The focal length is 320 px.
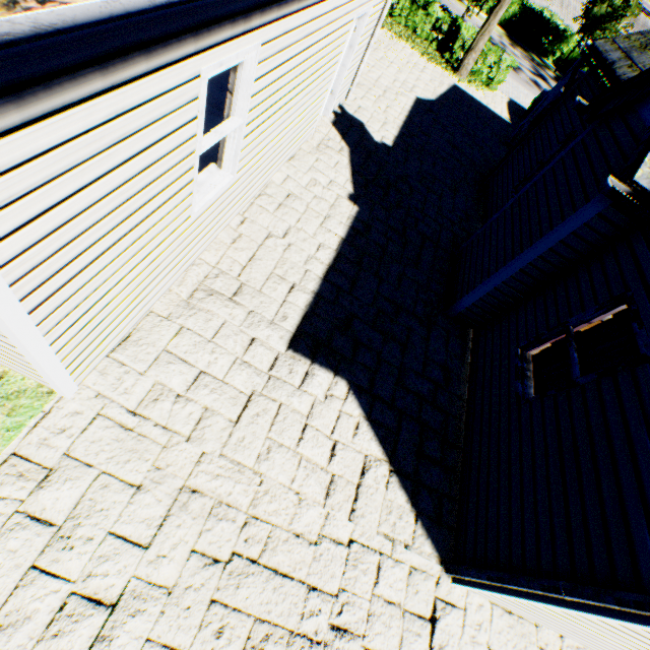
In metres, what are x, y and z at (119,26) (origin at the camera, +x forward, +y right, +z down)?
(1.73, -1.09, -1.58)

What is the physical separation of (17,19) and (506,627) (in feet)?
20.3

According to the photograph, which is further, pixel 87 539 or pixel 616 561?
pixel 87 539

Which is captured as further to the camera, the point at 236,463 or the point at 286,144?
the point at 286,144

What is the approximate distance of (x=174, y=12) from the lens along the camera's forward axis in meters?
2.01

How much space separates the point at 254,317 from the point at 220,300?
0.52 m

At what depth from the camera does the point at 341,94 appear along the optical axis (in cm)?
834

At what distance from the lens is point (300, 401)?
14.0 feet

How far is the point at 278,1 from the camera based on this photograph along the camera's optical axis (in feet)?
10.1

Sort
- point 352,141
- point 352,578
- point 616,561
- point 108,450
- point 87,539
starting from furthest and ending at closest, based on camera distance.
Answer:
point 352,141 > point 352,578 > point 108,450 > point 87,539 > point 616,561

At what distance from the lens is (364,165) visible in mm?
7762

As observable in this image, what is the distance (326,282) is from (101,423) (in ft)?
11.8

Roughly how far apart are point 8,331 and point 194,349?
1.97 m

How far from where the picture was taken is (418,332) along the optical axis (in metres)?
5.74

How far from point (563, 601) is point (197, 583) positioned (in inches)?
128

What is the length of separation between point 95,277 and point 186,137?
143 centimetres

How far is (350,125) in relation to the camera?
8.46 metres

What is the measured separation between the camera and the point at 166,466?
3.37m

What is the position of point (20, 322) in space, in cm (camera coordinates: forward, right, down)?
(216, -202, -2)

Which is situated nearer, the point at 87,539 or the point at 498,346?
the point at 87,539

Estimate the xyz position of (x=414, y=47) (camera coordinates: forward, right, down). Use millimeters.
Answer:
(13898, 3844, -11879)

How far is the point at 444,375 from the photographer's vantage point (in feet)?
18.0

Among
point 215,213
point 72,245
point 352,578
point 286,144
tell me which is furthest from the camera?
point 286,144
